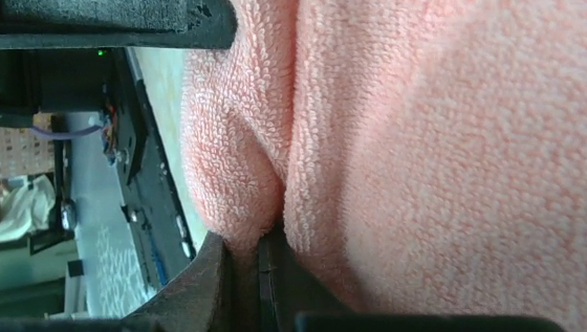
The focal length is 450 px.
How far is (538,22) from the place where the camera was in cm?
8.5

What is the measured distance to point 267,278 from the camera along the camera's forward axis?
0.330ft

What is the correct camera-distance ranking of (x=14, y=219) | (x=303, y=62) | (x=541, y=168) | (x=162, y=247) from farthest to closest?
(x=14, y=219), (x=162, y=247), (x=303, y=62), (x=541, y=168)

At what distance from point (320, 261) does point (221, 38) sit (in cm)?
6.5

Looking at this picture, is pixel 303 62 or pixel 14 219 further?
pixel 14 219

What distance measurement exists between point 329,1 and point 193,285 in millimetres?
70

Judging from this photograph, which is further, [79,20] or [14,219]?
[14,219]

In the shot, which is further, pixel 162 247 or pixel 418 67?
pixel 162 247

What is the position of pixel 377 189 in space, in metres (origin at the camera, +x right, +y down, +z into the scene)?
(0.020, 0.006, 0.112)

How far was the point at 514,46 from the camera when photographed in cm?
8.8

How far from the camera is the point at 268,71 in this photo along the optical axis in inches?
4.44

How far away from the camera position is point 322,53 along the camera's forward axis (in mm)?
108

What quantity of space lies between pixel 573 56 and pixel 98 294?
2.120ft

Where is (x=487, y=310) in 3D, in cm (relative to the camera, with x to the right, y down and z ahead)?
(4.0, 3.0, 9.5)

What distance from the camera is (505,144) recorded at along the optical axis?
0.295ft

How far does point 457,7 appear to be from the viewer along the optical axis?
0.096 metres

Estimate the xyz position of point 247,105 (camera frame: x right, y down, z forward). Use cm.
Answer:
(-1.2, -1.6, 11.7)

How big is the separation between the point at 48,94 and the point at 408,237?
0.343 metres

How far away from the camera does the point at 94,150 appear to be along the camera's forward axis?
0.545m

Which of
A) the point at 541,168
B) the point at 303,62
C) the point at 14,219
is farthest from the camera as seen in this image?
the point at 14,219

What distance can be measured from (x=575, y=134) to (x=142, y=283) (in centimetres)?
35.7

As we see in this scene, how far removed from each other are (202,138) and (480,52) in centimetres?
7.2

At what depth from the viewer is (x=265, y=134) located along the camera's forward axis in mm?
119
